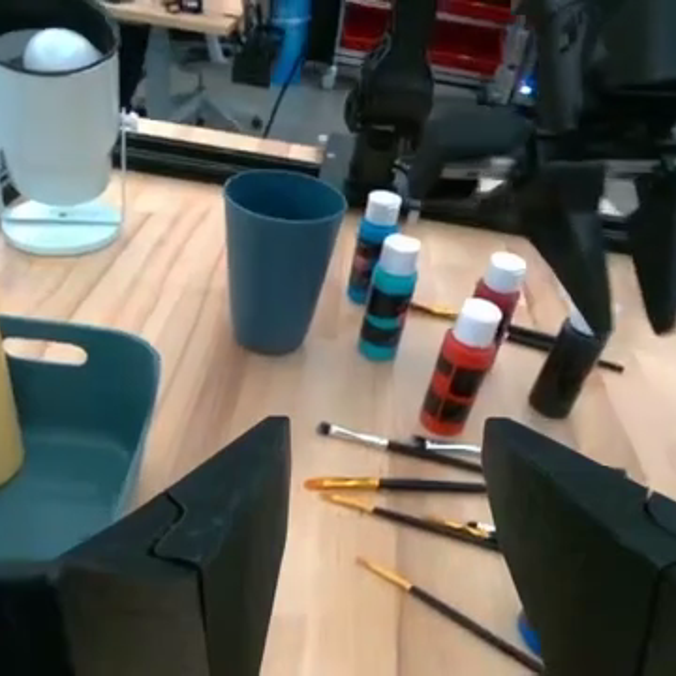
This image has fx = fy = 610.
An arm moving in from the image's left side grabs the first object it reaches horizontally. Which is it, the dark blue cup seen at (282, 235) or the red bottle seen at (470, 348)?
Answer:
the dark blue cup
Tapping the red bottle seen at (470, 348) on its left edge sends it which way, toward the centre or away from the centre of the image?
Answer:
away from the centre
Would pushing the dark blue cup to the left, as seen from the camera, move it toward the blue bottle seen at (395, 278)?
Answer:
no
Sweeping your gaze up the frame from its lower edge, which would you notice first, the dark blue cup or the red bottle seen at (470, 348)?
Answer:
the red bottle
